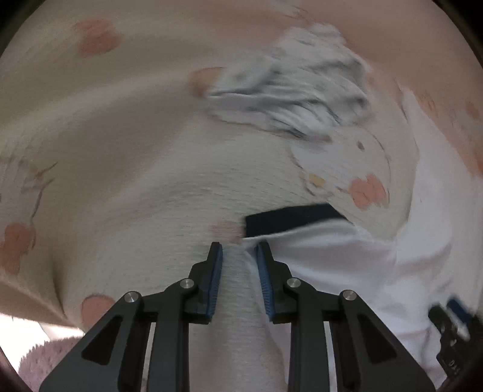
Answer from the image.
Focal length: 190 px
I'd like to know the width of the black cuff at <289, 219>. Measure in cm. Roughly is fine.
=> 2cm
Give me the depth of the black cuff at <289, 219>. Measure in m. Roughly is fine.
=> 0.13m
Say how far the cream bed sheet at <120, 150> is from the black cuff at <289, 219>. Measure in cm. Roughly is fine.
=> 16cm
